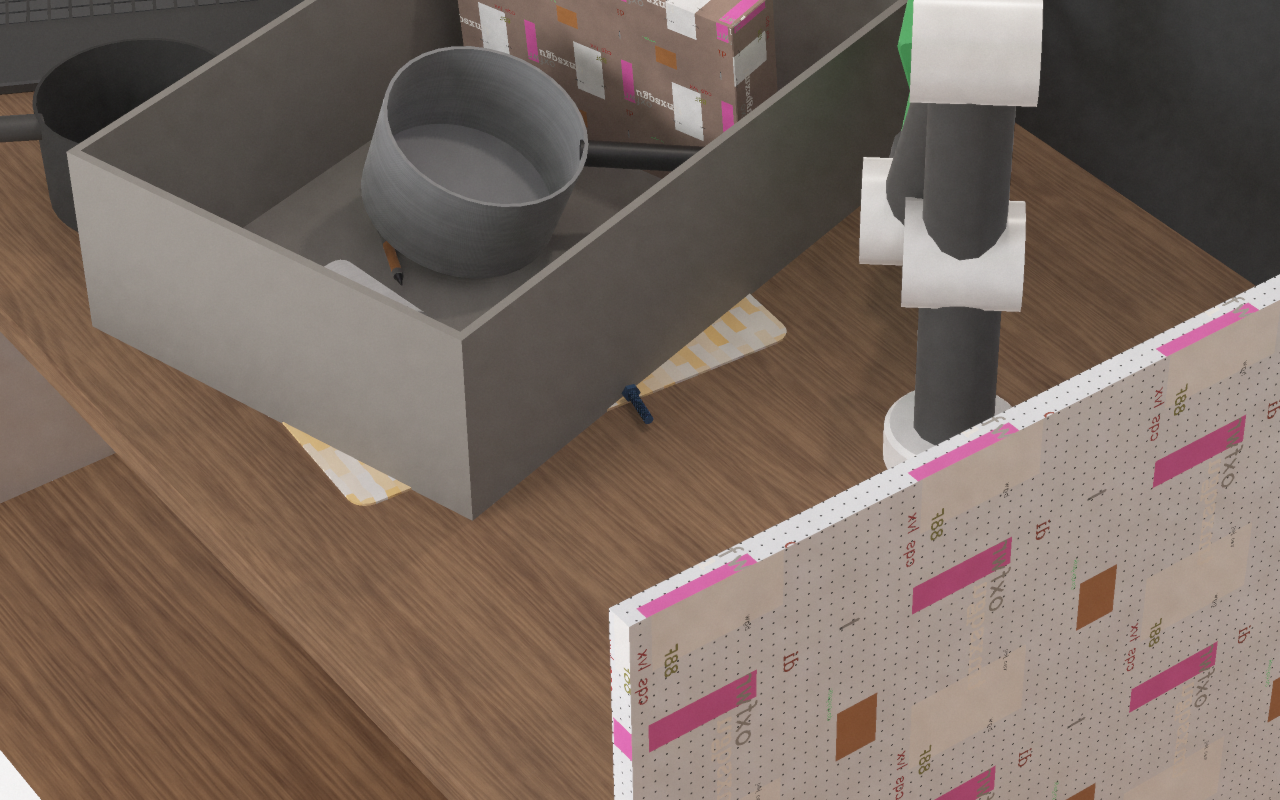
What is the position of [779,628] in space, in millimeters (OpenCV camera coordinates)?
(85, 139, 2031)

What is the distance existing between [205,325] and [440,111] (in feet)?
1.054

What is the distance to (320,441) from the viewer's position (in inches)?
101.33

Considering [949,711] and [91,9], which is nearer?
[949,711]

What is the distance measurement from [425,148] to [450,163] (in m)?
0.025

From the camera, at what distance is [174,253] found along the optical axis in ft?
8.425

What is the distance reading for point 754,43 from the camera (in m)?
2.706

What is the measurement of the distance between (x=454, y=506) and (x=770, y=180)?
38.8 centimetres

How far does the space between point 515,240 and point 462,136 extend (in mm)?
153

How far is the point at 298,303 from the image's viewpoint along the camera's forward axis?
2.498m

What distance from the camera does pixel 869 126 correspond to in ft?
9.084

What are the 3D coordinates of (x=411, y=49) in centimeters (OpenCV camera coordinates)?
(-19.7, -30.2, 288.9)

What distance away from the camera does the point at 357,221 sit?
9.179 ft

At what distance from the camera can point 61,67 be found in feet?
9.258

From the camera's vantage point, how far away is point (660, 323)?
8.579 ft

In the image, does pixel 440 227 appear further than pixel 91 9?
No

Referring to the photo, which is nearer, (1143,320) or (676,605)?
(676,605)
